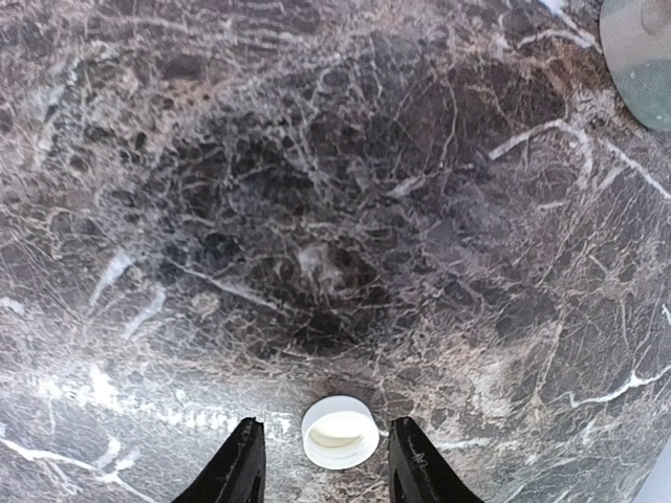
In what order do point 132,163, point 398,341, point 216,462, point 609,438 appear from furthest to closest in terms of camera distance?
1. point 609,438
2. point 398,341
3. point 132,163
4. point 216,462

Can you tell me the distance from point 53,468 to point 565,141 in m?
0.258

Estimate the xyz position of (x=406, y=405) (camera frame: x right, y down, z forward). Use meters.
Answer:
(0.030, 0.057, 0.124)

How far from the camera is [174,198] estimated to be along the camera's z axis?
0.101 metres

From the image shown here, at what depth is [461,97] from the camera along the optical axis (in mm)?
108

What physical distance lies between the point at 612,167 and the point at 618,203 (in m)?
0.017

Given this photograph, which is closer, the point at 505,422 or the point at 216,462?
the point at 216,462

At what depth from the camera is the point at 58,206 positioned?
0.095 m

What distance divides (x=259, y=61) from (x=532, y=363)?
15.3 centimetres

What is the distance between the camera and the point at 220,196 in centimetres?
10.3

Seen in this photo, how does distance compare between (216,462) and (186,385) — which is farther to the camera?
(186,385)

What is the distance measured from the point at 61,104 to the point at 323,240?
10.0 centimetres

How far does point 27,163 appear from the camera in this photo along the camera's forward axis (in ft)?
0.297

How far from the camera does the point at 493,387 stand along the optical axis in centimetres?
12.9

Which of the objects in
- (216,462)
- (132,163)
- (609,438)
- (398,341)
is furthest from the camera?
(609,438)

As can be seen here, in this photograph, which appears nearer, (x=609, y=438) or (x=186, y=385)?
(x=186, y=385)

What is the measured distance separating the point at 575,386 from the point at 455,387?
0.074 metres

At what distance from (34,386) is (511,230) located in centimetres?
19.2

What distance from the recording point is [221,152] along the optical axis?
3.97 inches

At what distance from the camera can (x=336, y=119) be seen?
0.341 ft

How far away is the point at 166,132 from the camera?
0.097 m

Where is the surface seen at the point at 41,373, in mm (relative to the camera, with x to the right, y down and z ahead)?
(-108, 46, 102)

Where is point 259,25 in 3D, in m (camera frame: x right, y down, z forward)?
(-0.021, -0.070, 0.096)
